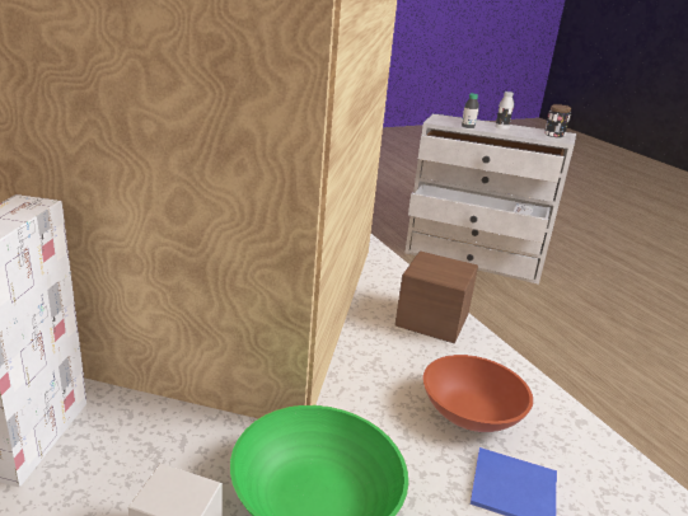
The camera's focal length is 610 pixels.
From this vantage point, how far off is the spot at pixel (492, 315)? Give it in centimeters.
approx. 227.1 centimetres
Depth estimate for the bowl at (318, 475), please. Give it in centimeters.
approx. 46.3 centimetres
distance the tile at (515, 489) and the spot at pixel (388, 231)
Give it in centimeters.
approx. 238.9 centimetres
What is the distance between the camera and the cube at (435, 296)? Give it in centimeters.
approx. 62.8 centimetres
